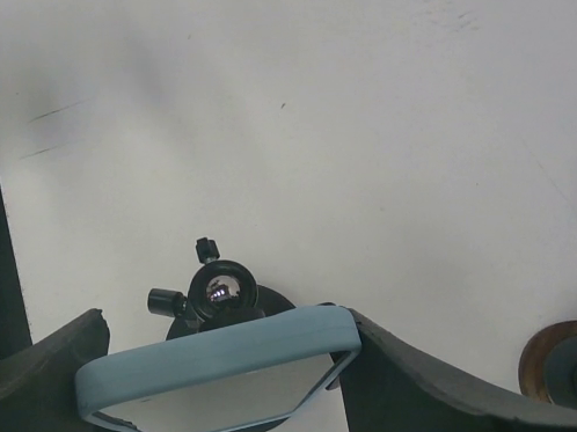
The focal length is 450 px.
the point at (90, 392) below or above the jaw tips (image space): Below.
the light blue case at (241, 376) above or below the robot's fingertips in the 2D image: Below.
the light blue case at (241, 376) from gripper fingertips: 1.7 in.
